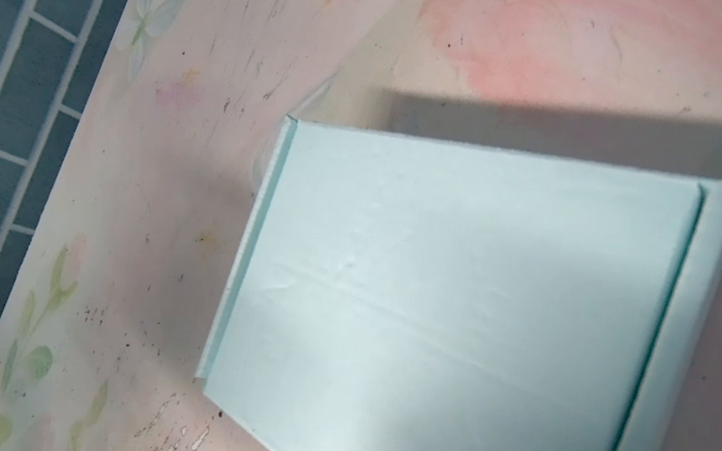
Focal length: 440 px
1. How far apart are point (429, 242) and point (371, 47) in real space, point to point (metres)?
0.145 meters
2. Can you tell if point (180, 186) is more than 0.5 meters away from the camera?
No
3. How far apart, point to point, are point (626, 39) and point (180, 186) (metres)?
0.281 meters
4. Depth reading at point (626, 39) (metres)?
0.149 meters
